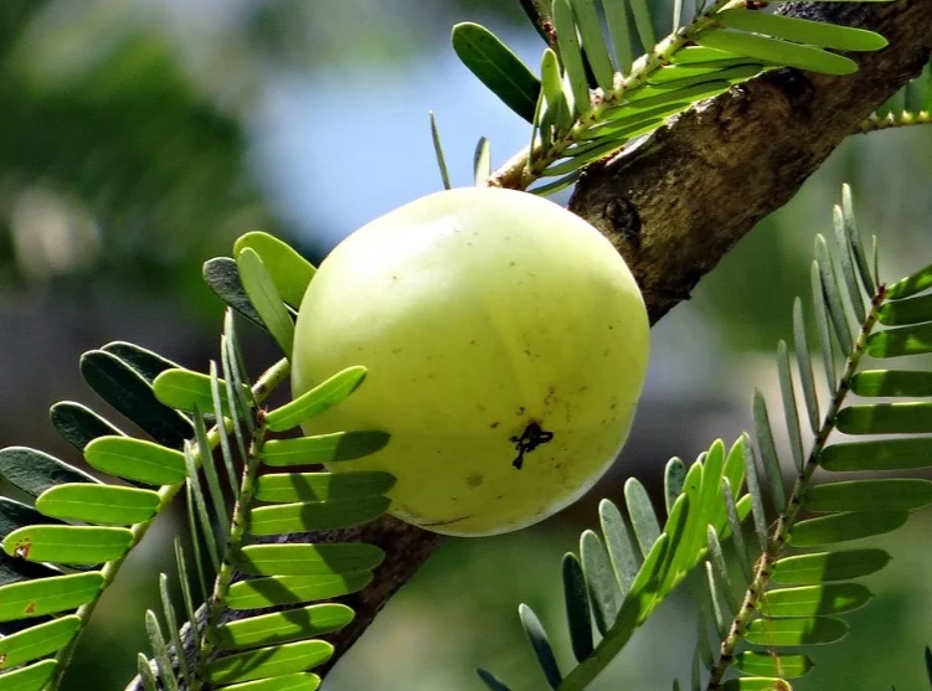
What is the longest dimension of the green leaf seen at (777, 51)? -> 1.5 centimetres
Quick question, how long is the light green leaflet seen at (802, 30)? -> 1.5 centimetres
Grasp planning: width of the pale green fruit seen at (478, 354)? -> 3.0 centimetres
what depth is the green leaf seen at (777, 51) at -> 13.3 centimetres
